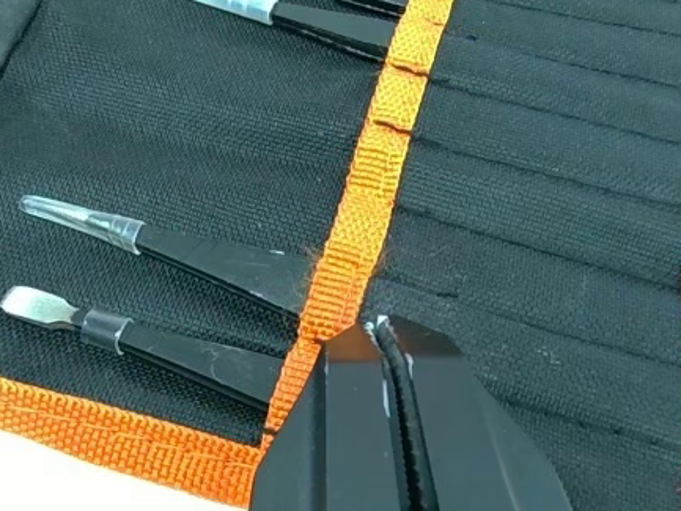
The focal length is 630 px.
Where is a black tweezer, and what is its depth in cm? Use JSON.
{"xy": [359, 33], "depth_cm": 12.3}
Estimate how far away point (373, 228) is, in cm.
10.6
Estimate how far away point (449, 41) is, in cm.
12.4
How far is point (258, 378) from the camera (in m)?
0.095
